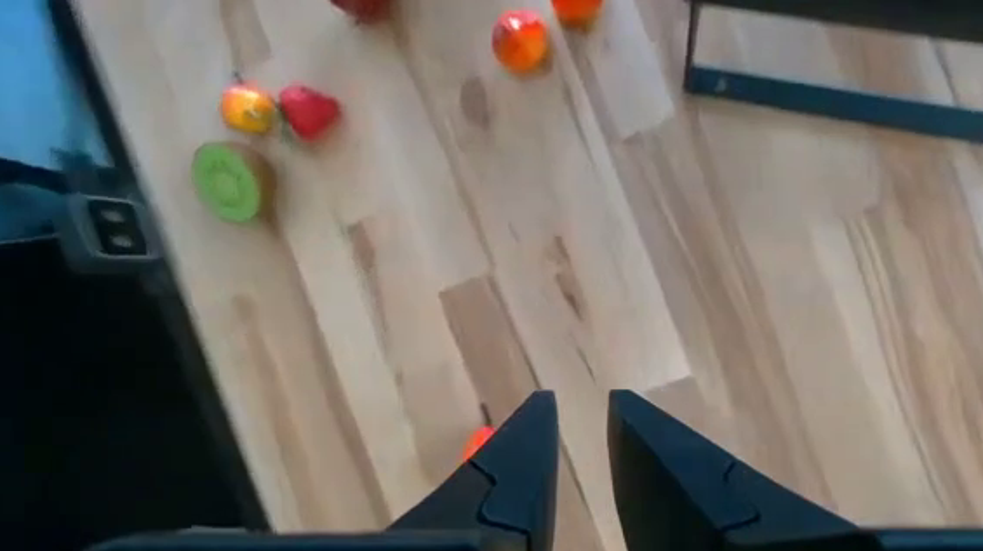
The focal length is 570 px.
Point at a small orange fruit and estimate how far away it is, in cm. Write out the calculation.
Location: (519, 40)
Opposite edges: (493, 42), (548, 42)
Apparent size = 548 - 493 = 55 px
Physical size ≈ 3.2 cm
Depth = focal length * physical size / apparent size = 570 * 3.2 / 55 = 33.2 cm
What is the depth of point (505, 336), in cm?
35.6
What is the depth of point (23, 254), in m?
0.408
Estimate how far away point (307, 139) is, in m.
0.374
